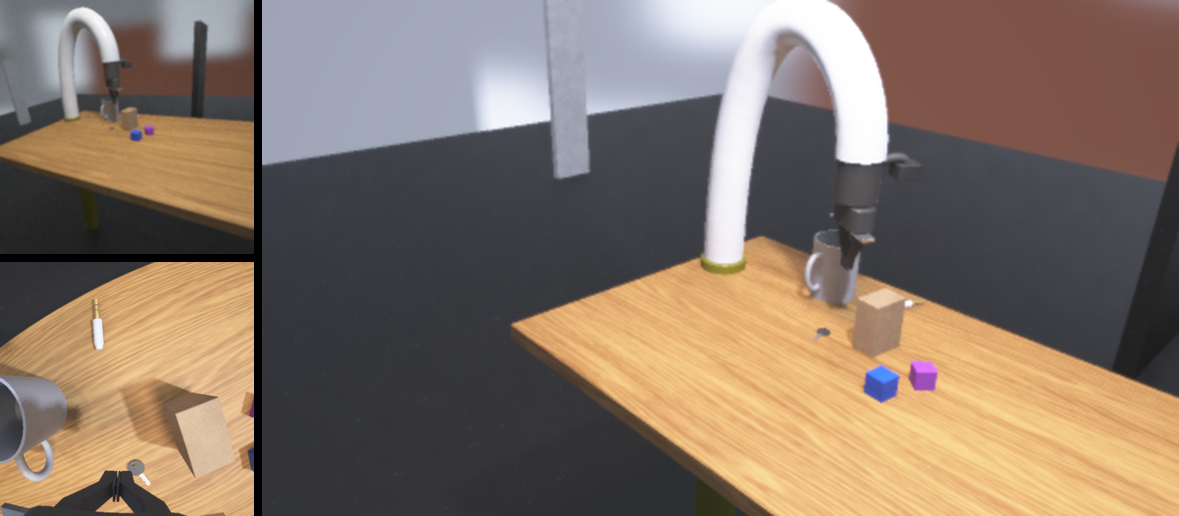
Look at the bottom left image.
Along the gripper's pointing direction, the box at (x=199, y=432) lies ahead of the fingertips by 0.02 m.
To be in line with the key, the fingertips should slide 0.02 m right.
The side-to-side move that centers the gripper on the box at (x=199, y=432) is 0.07 m right.
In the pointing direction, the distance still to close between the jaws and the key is 0.11 m.
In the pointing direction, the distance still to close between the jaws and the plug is 0.10 m.
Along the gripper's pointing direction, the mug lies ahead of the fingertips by 0.08 m.
